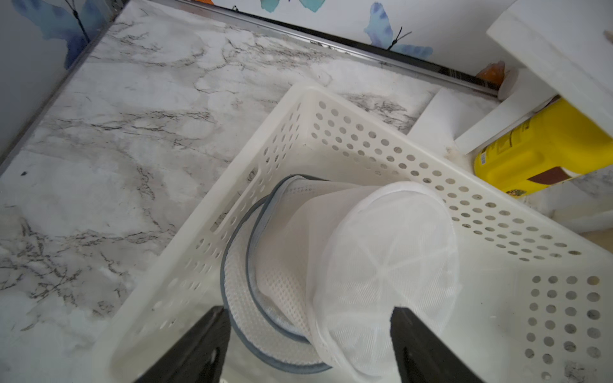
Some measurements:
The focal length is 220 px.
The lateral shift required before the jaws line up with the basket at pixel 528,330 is 24.9 cm right.
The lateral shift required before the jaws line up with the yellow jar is 22.5 cm right.
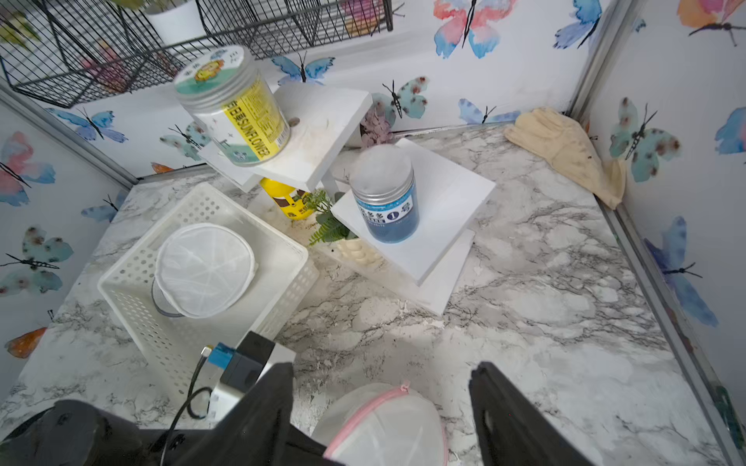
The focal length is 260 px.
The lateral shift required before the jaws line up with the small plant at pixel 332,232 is 6.3 cm left.
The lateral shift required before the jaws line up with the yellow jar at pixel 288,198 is 16.2 cm left.
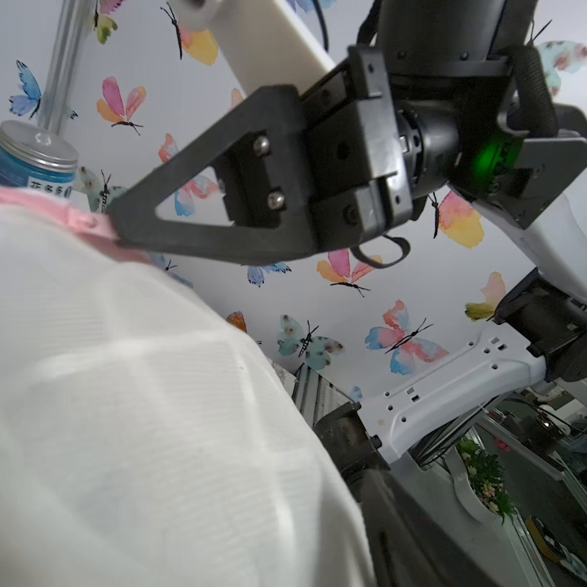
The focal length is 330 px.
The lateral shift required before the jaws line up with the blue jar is 18.3 cm left.
